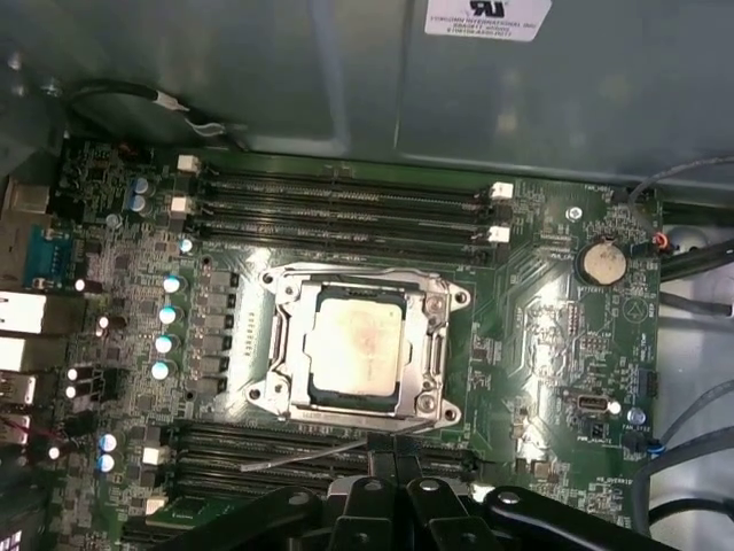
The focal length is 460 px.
**Say the depth of point 485,162. No need to be exact. Say it as you would aloud.**
Two hundred eighteen millimetres.

**Which would the camera see as farther away: point 525,49 or point 618,390?**
Point 618,390.

**What's the camera depth reading for point 155,277? No need to be exact. Say it as you would aloud.**
Two hundred twenty-six millimetres.

